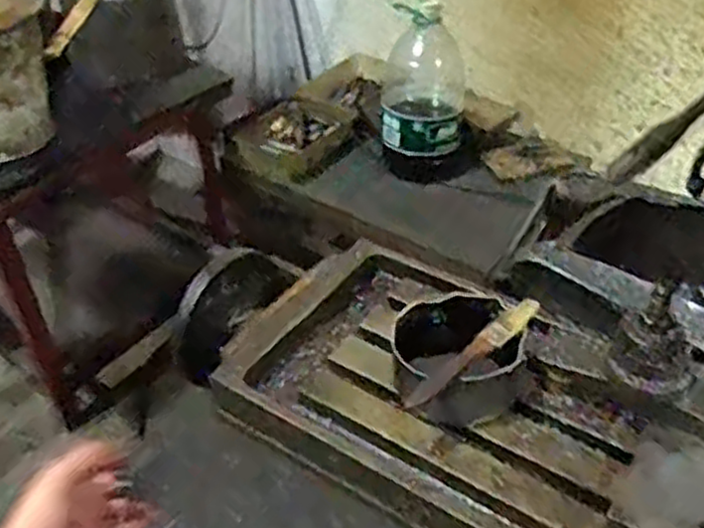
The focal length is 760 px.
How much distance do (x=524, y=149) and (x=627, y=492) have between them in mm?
1192

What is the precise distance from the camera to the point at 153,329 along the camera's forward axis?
1.826 metres

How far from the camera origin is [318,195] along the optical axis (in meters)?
1.735

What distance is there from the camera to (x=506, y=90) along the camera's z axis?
6.212 ft

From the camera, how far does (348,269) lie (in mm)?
790

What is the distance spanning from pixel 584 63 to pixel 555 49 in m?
0.076

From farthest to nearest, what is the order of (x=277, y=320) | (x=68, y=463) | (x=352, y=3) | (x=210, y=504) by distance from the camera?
(x=352, y=3) > (x=210, y=504) > (x=277, y=320) > (x=68, y=463)

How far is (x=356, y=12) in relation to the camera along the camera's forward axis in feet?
6.937

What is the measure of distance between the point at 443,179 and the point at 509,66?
1.249ft

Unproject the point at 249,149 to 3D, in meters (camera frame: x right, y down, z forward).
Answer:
(-0.248, -0.277, 1.840)

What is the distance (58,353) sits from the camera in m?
1.835

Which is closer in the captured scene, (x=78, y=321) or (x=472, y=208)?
(x=472, y=208)

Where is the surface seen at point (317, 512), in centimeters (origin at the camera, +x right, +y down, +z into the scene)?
(-6.7, 47.5, 145.3)

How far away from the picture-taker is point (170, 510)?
58.93 inches

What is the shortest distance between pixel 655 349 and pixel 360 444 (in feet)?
0.796

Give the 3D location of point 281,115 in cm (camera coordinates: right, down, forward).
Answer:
(-16.7, -35.0, 179.4)

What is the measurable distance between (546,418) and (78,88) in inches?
53.74

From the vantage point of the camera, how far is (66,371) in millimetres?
1791

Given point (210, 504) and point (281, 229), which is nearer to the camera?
point (210, 504)

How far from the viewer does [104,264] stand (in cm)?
222.5

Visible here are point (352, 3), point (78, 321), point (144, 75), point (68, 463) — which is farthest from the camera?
point (78, 321)

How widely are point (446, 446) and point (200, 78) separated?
1.188 m

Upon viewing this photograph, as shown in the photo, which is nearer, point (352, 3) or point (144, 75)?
point (144, 75)
